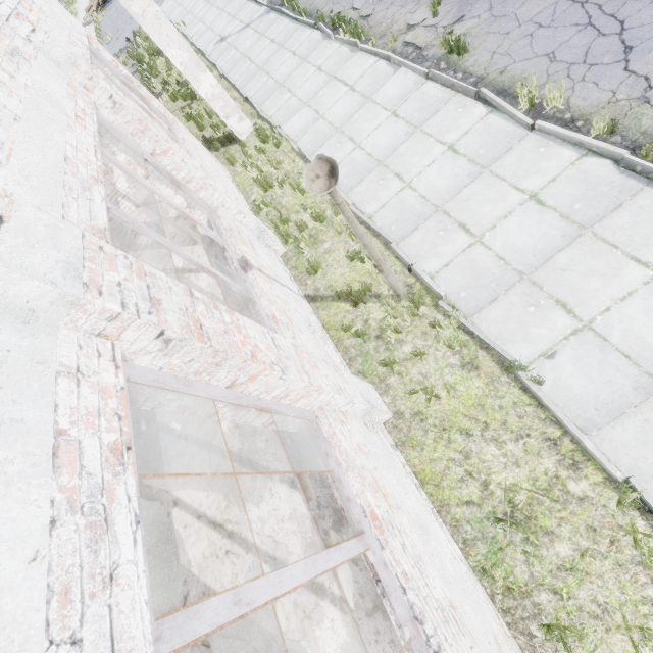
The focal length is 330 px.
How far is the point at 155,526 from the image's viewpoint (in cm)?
504

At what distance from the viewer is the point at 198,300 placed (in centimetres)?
243

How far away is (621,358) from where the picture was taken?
12.8 ft

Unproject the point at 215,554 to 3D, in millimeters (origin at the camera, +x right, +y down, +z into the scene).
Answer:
(-1478, 3045, 4359)

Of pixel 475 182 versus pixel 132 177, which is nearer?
pixel 132 177

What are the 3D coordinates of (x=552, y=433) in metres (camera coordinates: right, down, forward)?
(2.78, 1.31, 4.01)

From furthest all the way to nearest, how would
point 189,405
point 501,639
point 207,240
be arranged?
point 207,240 → point 501,639 → point 189,405

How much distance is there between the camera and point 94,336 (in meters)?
1.69

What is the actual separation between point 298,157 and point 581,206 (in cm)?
648

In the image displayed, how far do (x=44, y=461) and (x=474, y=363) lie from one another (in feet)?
15.6

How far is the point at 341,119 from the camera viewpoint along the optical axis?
8.27m

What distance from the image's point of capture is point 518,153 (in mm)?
5535

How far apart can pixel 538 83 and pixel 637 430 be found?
592 centimetres

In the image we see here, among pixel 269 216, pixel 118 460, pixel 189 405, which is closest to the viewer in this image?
pixel 118 460

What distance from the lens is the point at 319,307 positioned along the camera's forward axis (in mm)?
6500

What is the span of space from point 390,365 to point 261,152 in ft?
24.7

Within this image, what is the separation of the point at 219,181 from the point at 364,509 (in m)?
7.71

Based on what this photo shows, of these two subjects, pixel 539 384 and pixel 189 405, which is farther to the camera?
pixel 539 384

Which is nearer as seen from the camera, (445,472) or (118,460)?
(118,460)

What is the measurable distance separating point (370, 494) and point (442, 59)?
8.83 meters

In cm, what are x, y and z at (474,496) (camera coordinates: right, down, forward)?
(190, 217, 418)

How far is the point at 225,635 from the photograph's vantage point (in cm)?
391

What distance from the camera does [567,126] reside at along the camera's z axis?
5.28m
